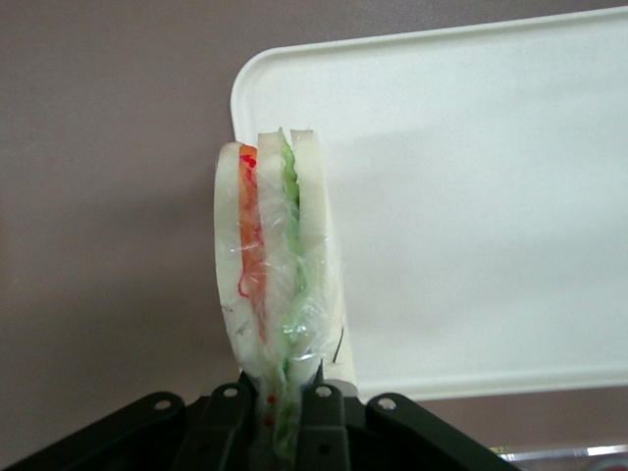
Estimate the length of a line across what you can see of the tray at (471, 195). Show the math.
Physical size ≈ 27.4 cm
Edge pixels: (427, 32), (454, 397)
Apparent size = √((454 − 427)² + (397 − 32)²) = 366 px
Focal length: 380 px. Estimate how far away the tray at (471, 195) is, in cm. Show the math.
Depth = focal length × physical size / apparent size = 380 × 27.4 / 366 = 28.4 cm
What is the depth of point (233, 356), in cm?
31.0
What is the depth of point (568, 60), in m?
0.239
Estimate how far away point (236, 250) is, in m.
0.145
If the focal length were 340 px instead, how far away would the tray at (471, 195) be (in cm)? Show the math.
Depth = focal length × physical size / apparent size = 340 × 27.4 / 366 = 25.5 cm
